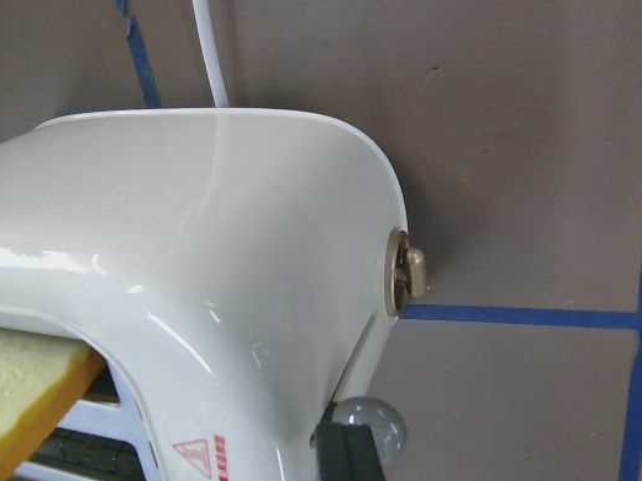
> How far into the scene is the point at x=589, y=320, counting from the camera? [centimeters] Reply in plain English.
The distance from the camera to the point at x=589, y=320 is 28.2 centimeters.
> How far into the scene is the point at x=297, y=306, counting from the camera? [centimeters] Reply in plain English.
The distance from the camera to the point at x=297, y=306 is 17.7 centimeters.
> How far into the scene is the point at x=580, y=97, counting from the camera? [centimeters] Reply in plain English.
The distance from the camera to the point at x=580, y=97 is 23.9 centimeters.
> How far into the scene is the point at x=582, y=460, counting from the camera? [centimeters] Reply in plain English.
The distance from the camera to the point at x=582, y=460 is 32.1 centimeters.
> How far into the scene is the point at x=311, y=437, counting from the camera? [centimeters] Reply in plain English.
The distance from the camera to the point at x=311, y=437 is 17.5 centimeters.
